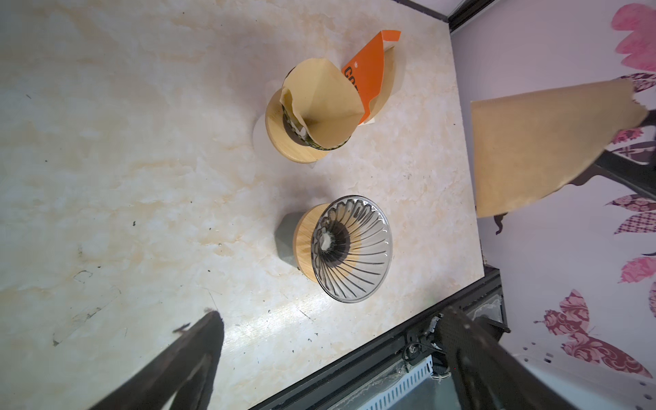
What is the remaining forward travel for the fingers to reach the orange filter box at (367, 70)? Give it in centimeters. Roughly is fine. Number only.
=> 41
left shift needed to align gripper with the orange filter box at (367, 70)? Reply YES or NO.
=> NO.
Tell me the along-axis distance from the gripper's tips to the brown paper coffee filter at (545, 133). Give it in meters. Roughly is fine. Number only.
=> 0.12
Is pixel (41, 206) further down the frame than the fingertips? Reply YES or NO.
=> NO.
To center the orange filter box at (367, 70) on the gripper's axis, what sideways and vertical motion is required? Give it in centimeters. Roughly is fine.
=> 7 to the right, then 9 up
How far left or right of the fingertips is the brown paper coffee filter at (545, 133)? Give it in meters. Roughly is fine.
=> 0.18 to the right
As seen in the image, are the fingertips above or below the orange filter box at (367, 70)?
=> Below.
